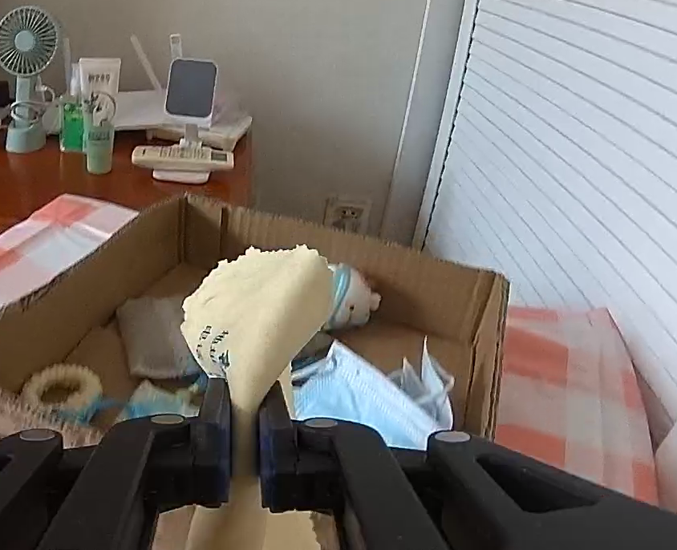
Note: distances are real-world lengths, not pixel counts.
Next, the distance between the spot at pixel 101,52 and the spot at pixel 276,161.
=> 36.9 cm.
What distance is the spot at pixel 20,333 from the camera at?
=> 29.5 cm.
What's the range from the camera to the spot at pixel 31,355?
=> 30.9 cm.
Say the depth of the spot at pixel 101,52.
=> 90.7 cm.
